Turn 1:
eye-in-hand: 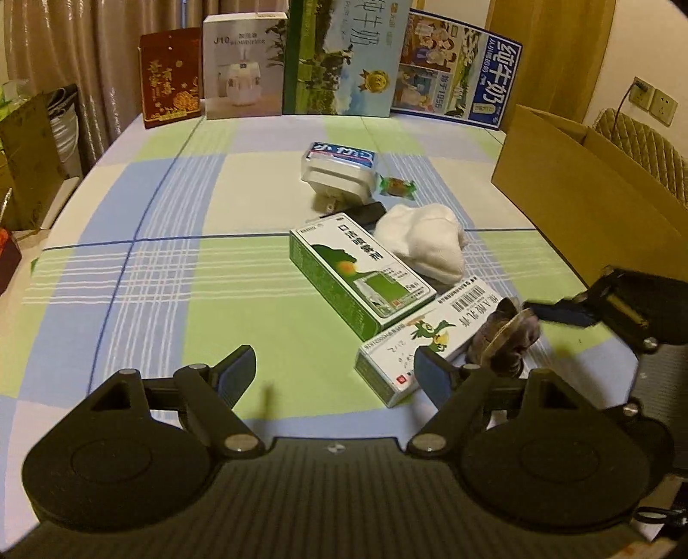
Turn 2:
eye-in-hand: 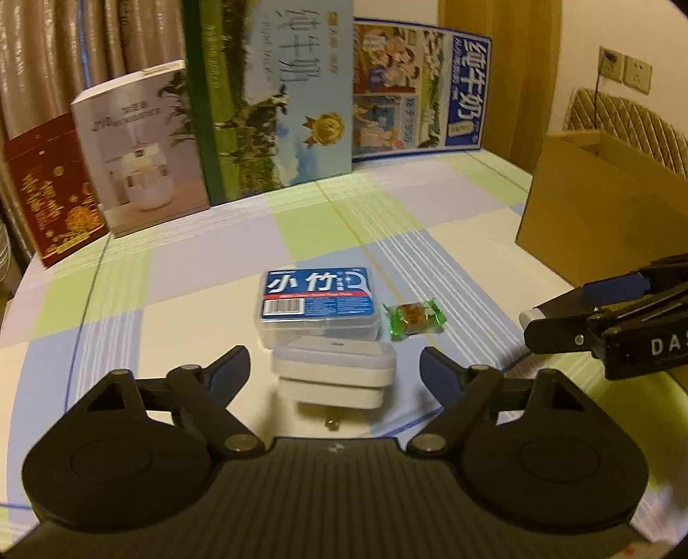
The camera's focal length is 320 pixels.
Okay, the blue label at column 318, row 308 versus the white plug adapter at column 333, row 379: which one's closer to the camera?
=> The white plug adapter
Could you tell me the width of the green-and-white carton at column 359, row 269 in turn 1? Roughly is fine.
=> 6 cm
